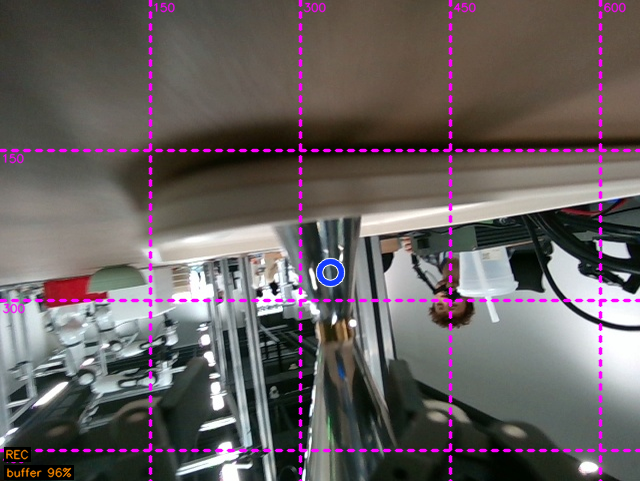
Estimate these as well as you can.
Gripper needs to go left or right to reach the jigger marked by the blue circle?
right

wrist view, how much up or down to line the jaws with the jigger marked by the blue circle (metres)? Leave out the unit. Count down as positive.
-0.058

